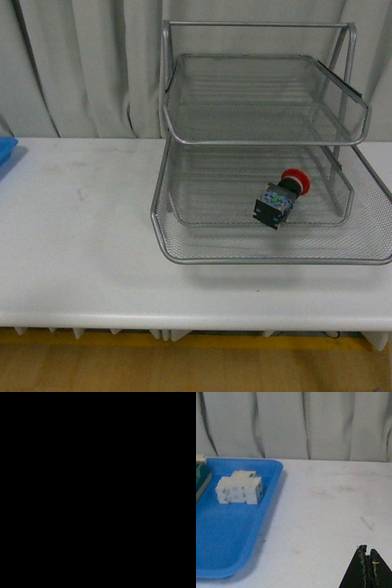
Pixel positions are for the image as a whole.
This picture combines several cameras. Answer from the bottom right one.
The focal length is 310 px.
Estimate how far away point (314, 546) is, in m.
0.483
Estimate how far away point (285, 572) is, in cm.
43.6
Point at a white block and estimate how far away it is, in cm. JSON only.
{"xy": [239, 489], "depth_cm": 55.6}
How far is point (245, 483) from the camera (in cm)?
56.4
